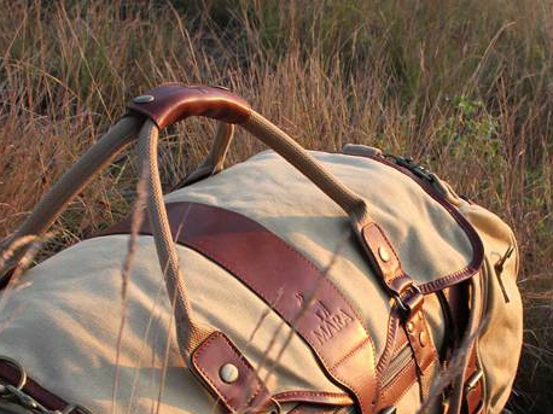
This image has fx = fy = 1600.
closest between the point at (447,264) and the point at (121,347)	The point at (121,347)
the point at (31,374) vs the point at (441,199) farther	The point at (441,199)
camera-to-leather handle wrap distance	1.48 m
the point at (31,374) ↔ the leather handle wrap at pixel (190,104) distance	0.31 m
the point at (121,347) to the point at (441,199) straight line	0.50 m
